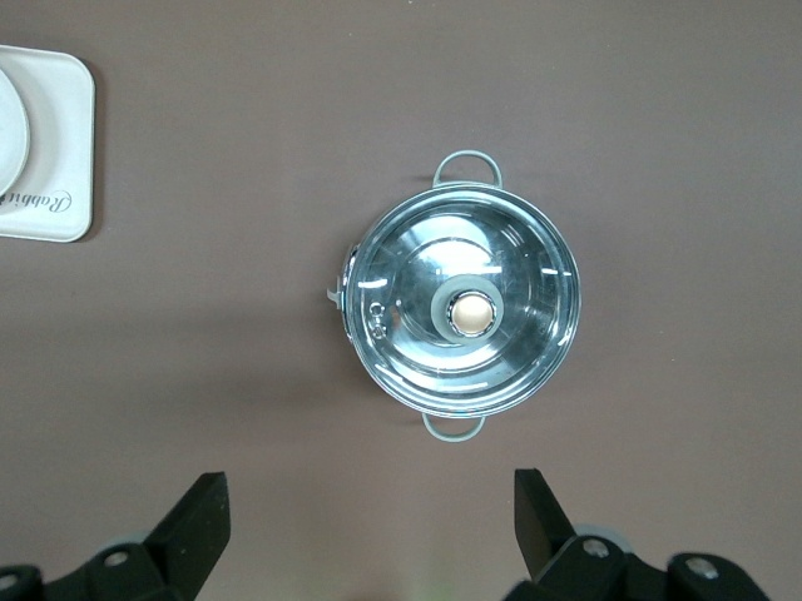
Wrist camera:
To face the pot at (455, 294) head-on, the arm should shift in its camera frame up.
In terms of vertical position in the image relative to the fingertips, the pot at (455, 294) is further up.
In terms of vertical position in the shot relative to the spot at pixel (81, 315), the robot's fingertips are further down.
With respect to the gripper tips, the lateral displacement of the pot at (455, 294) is 6.1 centimetres to the right.
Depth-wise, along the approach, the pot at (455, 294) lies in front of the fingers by 29.5 centimetres.
